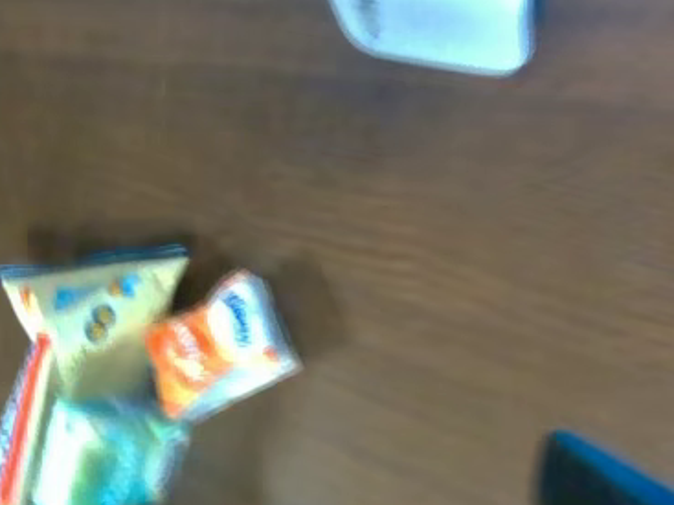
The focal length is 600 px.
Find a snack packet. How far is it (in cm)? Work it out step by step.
Pixel: (219, 349)
Endpoints: (155, 375), (276, 317)
Apparent size = √((276 - 155)² + (375 - 317)²) = 134 px
Actual size ≈ 7.1 cm
Depth = focal length × actual size / apparent size = 600 × 7.1 / 134 = 31.8 cm
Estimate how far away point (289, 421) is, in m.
0.303
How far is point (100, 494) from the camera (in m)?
0.289
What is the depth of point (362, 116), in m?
0.311
